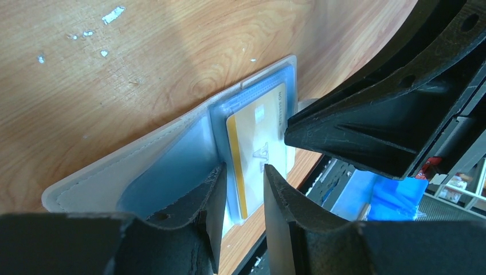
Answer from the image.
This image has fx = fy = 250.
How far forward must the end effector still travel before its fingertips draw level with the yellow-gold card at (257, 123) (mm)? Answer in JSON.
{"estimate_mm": 24}
